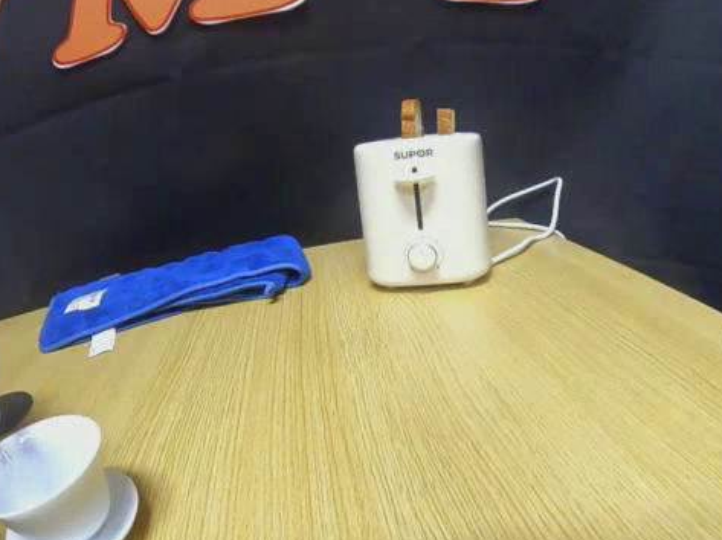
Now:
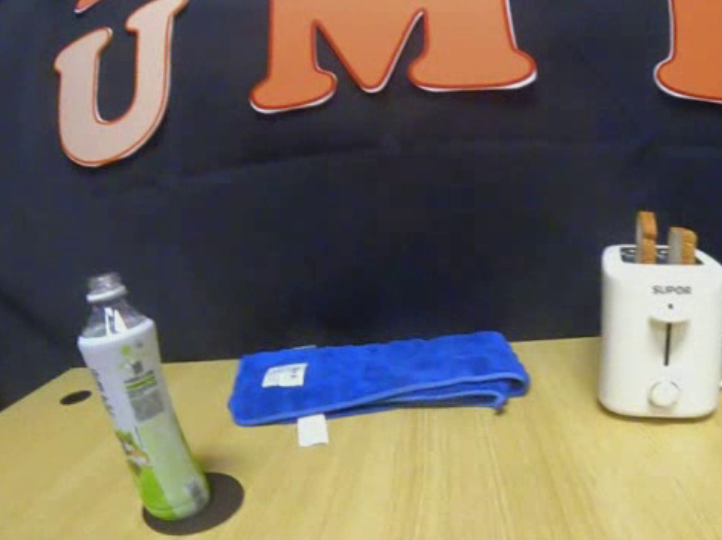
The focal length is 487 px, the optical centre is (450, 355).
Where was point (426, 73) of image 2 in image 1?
[204, 10]
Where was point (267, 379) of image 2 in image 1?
[70, 307]
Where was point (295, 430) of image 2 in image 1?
[88, 346]
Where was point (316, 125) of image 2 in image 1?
[111, 72]
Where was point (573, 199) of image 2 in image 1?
[352, 103]
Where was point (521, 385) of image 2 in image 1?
[299, 275]
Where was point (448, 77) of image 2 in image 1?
[223, 9]
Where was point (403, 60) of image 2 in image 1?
[185, 1]
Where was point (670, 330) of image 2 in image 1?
[419, 192]
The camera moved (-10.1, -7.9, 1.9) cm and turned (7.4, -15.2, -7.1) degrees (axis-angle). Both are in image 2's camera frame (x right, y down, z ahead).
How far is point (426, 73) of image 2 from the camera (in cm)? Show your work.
Match in image 1: (204, 10)
Lens distortion: too large to triangulate
Depth: about 52.1 cm
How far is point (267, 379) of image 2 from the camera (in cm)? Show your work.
Match in image 1: (70, 307)
Lens distortion: too large to triangulate
Depth: about 54.4 cm
